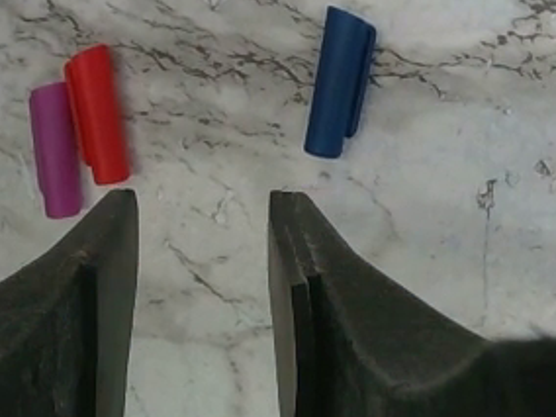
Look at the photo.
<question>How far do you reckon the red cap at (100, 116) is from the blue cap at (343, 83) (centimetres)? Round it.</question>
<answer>7 centimeters.</answer>
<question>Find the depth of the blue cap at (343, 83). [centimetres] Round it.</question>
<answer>21 centimeters.</answer>
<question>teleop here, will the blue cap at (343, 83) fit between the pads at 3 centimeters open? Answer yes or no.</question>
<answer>Yes.</answer>
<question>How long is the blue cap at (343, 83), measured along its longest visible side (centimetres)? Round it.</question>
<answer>4 centimeters.</answer>
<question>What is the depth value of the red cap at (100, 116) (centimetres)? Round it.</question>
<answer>23 centimeters.</answer>
